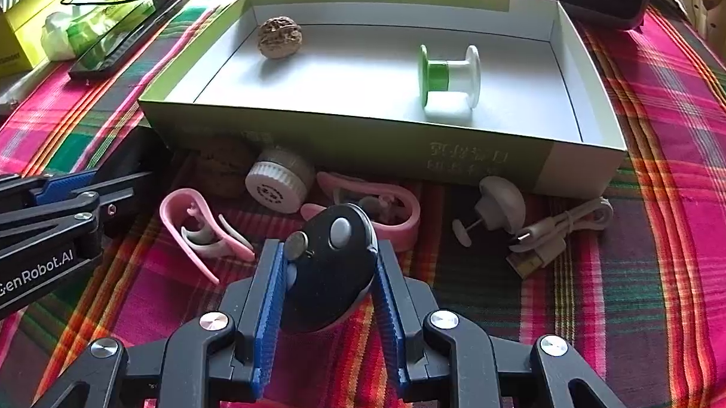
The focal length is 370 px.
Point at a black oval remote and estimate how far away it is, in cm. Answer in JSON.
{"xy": [330, 274], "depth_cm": 10.7}
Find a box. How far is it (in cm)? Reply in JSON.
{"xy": [385, 140], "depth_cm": 15.0}
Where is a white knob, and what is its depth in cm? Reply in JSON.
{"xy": [498, 202], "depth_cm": 12.8}
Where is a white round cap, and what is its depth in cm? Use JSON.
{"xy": [275, 181], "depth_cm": 14.7}
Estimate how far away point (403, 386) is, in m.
0.07
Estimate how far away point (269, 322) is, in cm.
8.4
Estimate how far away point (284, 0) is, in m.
0.27
